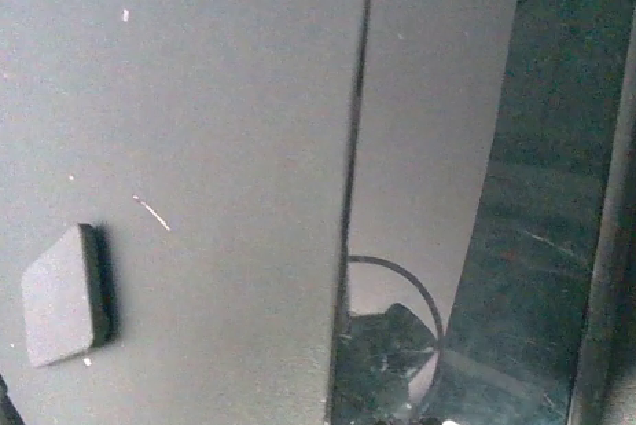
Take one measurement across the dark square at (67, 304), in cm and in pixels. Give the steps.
Actual span: about 7.2 cm
Opposite edges: (61, 237), (73, 358)
Span in the image = sqrt((73 - 61)^2 + (358 - 237)^2) = 122 px
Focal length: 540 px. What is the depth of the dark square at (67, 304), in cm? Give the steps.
Distance from the camera = focal length * actual span / span in the image = 540 * 7.2 / 122 = 31.9 cm
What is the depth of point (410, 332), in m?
0.139
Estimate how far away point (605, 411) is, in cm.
11.5
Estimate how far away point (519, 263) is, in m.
0.116
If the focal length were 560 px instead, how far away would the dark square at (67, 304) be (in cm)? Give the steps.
Distance from the camera = focal length * actual span / span in the image = 560 * 7.2 / 122 = 33.0 cm
